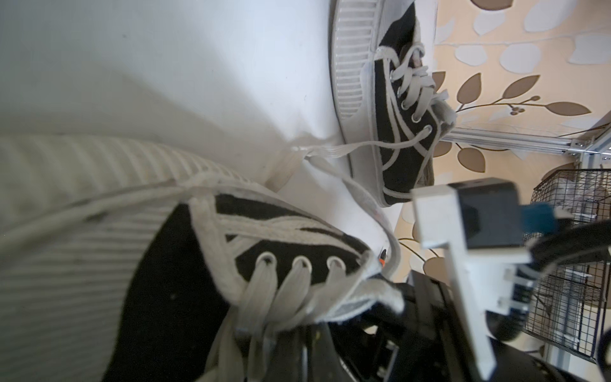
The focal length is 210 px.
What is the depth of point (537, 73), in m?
0.487
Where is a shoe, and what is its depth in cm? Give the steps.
Pixel: (389, 102)
Endpoints: (336, 109), (434, 85)
Apparent size = sqrt((434 - 336)^2 + (109 - 85)^2) = 101 px
Physical size: about 8.9 cm
Distance from the camera = focal length * physical size / apparent size = 210 * 8.9 / 101 = 18.5 cm
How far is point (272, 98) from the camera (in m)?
0.122
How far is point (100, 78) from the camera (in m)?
0.064
